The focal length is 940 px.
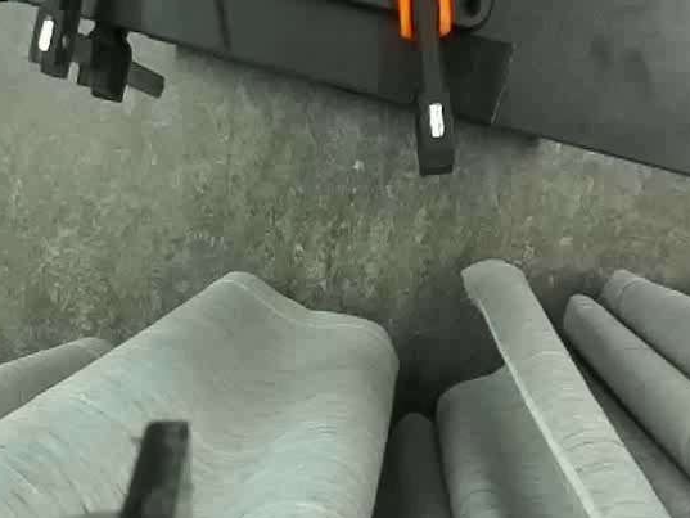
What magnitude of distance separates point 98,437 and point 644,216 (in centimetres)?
107.0

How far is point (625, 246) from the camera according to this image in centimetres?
148.8

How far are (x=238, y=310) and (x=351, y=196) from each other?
0.388m

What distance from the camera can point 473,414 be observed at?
3.821ft

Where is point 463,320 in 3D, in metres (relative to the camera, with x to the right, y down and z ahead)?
(0.184, 0.099, 1.506)

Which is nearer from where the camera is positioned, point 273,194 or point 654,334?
point 654,334

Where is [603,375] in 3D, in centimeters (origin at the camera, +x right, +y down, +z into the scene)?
(28.4, 13.1, 106.8)

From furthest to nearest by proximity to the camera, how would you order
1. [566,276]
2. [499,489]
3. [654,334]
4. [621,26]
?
[566,276], [654,334], [499,489], [621,26]

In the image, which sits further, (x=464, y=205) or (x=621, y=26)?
(x=464, y=205)

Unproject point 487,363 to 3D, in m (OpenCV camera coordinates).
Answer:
(0.223, 0.166, 1.506)

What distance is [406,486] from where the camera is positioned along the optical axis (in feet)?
3.238

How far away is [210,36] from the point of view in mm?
599

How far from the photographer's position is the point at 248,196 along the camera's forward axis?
1521mm

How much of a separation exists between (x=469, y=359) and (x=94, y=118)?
0.722 m

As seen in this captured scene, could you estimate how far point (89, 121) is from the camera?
5.042ft

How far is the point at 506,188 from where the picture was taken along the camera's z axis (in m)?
1.495

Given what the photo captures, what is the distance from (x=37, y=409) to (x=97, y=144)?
0.970 metres

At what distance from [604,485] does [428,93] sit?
243 mm

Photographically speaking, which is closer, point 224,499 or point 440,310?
point 224,499

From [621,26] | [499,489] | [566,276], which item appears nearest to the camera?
[621,26]

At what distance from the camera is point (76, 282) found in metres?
1.545

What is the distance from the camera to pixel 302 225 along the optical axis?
59.70 inches

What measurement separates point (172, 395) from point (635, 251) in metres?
0.919
